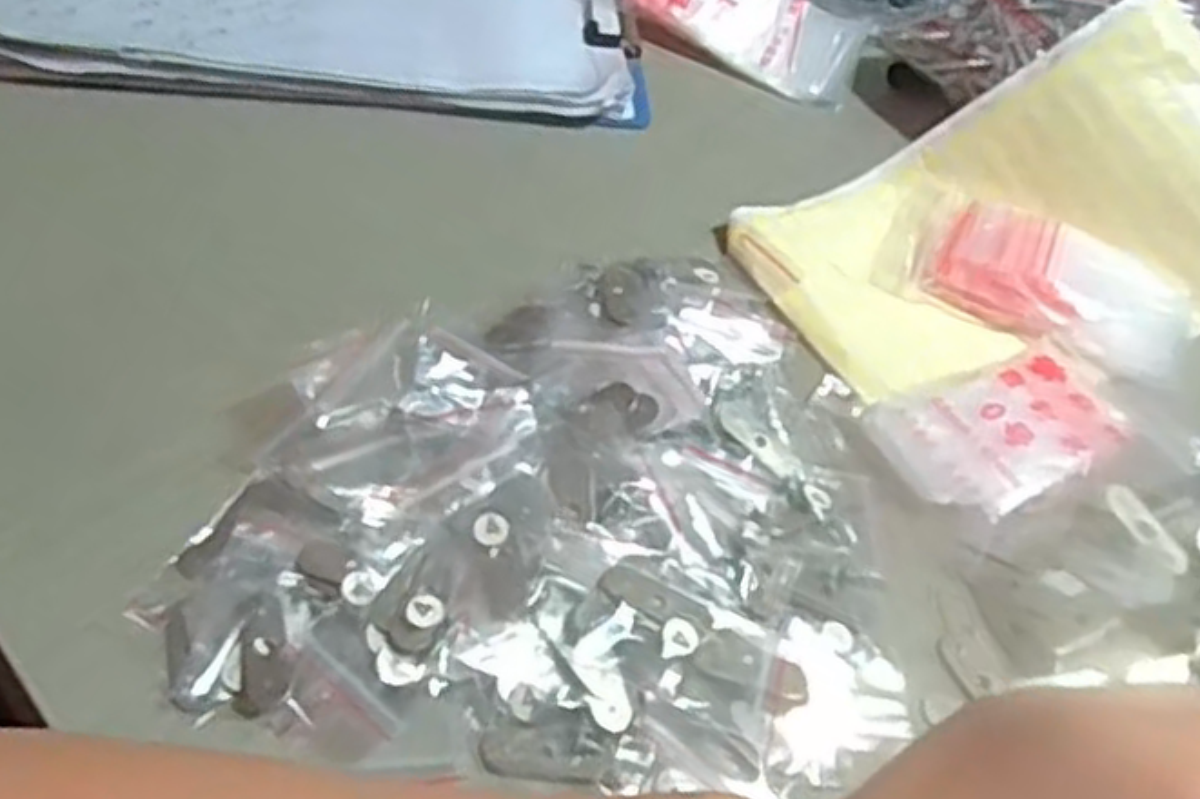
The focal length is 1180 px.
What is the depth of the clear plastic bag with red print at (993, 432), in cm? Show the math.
Endpoints: (897, 475), (1110, 400)
True size ≈ 7.8 cm
Size in the image = sqrt((1110 - 897)^2 + (475 - 400)^2) = 226 px
Distance = focal length * true size / size in the image = 1180 * 7.8 / 226 = 40.7 cm
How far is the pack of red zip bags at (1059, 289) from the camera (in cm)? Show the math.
Endpoints: (924, 236), (1192, 338)
True size ≈ 11.3 cm
Size in the image = sqrt((1192 - 924)^2 + (338 - 236)^2) = 287 px
Distance = focal length * true size / size in the image = 1180 * 11.3 / 287 = 46.5 cm
